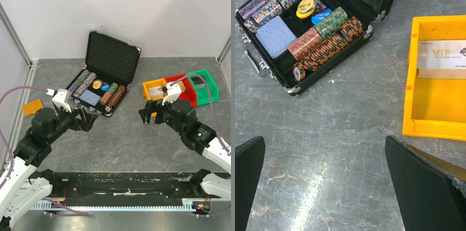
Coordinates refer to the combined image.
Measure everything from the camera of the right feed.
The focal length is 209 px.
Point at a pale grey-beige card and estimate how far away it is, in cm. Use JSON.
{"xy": [448, 57], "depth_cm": 33.2}
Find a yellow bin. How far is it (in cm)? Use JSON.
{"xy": [455, 127], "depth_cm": 28.9}
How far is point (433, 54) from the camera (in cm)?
34.1
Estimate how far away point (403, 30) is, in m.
0.410
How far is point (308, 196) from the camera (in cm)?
35.8
